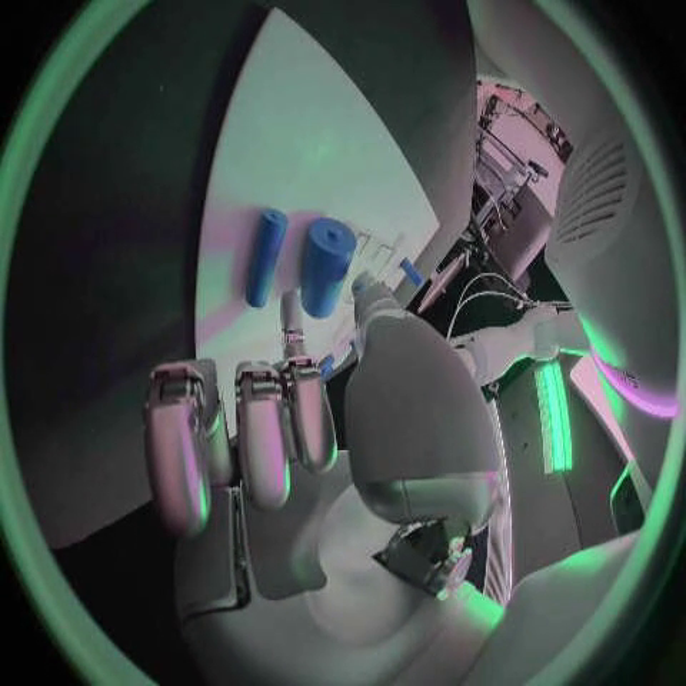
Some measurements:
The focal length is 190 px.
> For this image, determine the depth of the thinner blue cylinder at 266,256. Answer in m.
0.097 m
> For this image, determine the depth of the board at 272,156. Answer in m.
0.074 m
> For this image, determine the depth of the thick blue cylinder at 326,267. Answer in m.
0.122 m
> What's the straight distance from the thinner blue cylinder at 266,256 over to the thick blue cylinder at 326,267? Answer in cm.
4.0 cm
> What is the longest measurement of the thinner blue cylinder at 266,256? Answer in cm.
5.0 cm
